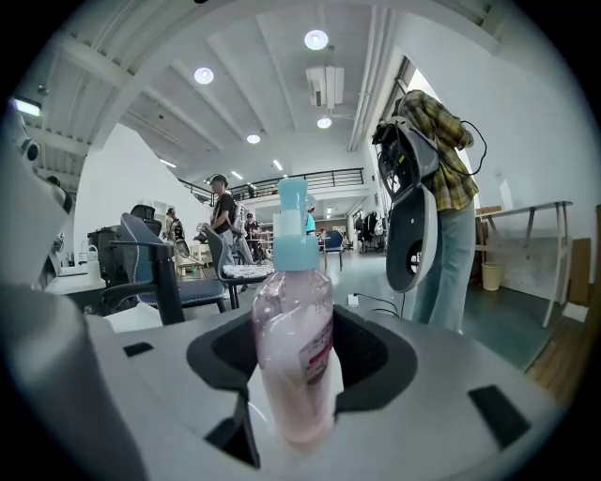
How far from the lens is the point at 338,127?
15.226ft

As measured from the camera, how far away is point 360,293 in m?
1.426

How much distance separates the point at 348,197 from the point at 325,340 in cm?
601.3

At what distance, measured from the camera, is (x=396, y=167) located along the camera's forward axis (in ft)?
2.034

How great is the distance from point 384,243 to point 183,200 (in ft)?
20.157

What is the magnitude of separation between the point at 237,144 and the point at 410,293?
7018 mm

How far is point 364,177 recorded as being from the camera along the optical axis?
5069 mm

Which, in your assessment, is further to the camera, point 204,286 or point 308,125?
point 308,125

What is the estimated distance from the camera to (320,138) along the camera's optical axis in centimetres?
518.7

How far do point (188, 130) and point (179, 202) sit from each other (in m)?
3.296

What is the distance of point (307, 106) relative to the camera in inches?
150.23

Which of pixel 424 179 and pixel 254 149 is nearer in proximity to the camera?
pixel 424 179

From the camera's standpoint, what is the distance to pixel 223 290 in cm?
61.8

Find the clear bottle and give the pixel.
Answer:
(293, 348)

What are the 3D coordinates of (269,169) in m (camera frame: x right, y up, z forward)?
(-1.329, 2.941, 5.734)

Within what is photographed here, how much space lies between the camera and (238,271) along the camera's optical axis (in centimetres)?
95.4

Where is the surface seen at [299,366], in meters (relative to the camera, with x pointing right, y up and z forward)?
(-0.001, -0.080, 0.069)

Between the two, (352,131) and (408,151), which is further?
(352,131)
